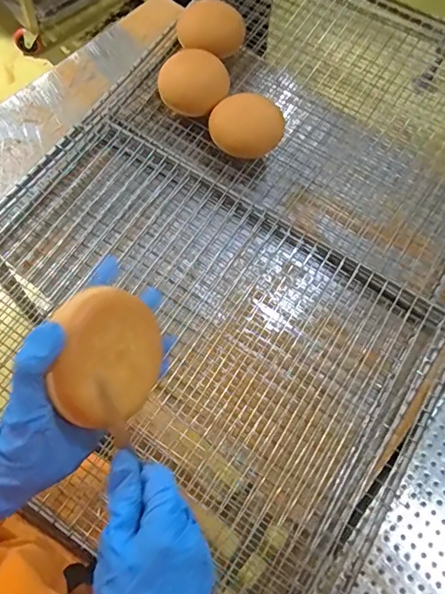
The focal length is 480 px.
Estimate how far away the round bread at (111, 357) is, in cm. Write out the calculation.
Endpoints: (103, 286), (103, 428)
Physical span ≈ 10.3 cm
Apparent span = 428 − 286 = 142 px
Depth = focal length × physical span / apparent span = 480 × 10.3 / 142 = 34.8 cm
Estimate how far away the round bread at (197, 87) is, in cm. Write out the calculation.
Endpoints: (157, 83), (230, 83)
Physical span ≈ 10.0 cm
Apparent span = 230 − 157 = 73 px
Depth = focal length × physical span / apparent span = 480 × 10.0 / 73 = 65.8 cm
